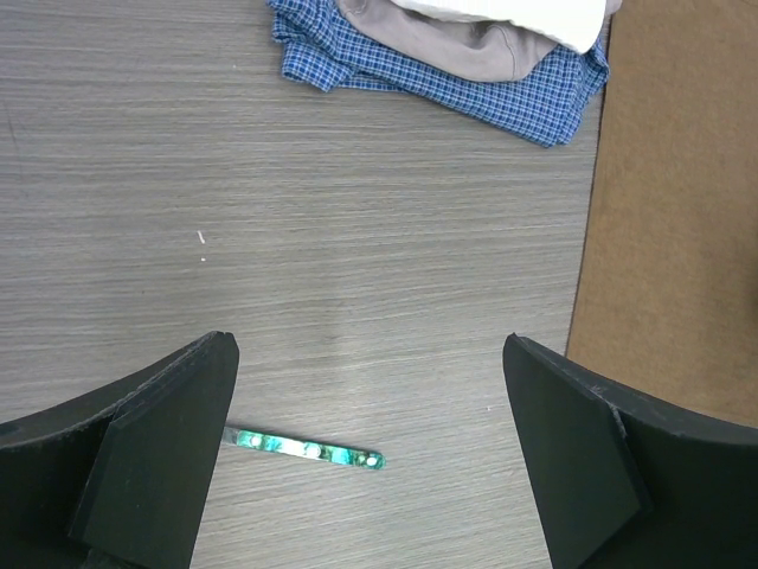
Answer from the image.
The blue checked cloth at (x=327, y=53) sits 37.6 centimeters from the camera.
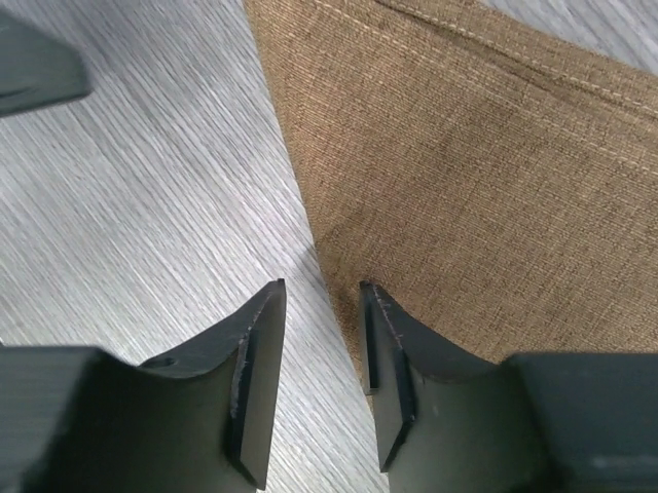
The cloth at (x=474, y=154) sits 14.0 centimeters from the camera.
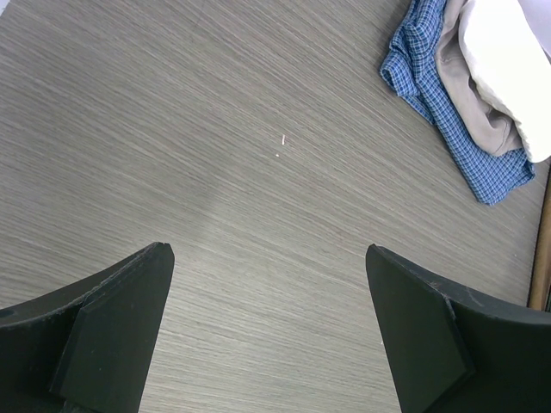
The blue checked cloth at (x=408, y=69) sits 38.7 centimeters from the camera.
